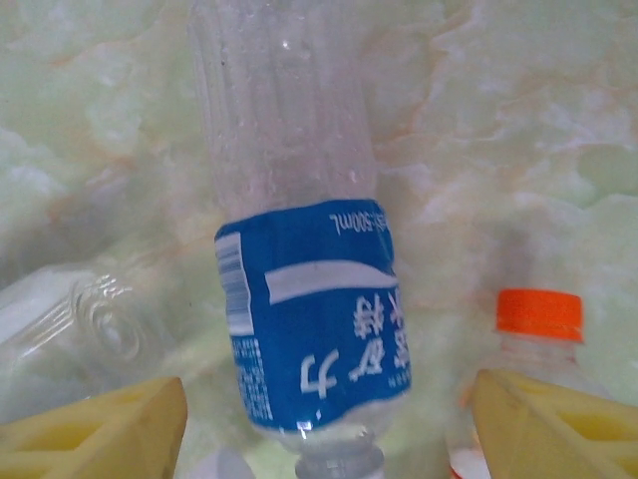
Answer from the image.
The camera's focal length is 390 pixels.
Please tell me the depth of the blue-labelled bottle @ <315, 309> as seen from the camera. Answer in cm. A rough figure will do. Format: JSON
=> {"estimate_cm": 12}
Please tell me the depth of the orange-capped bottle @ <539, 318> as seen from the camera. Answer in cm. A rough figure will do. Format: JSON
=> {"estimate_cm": 14}
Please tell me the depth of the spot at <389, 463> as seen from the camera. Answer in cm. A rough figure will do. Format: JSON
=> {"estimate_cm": 17}
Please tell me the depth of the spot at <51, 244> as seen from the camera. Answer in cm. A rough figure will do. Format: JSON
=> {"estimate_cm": 18}
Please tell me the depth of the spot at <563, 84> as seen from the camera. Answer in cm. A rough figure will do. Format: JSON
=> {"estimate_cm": 18}
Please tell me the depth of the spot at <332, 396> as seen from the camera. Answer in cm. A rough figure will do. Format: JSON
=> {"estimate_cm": 12}
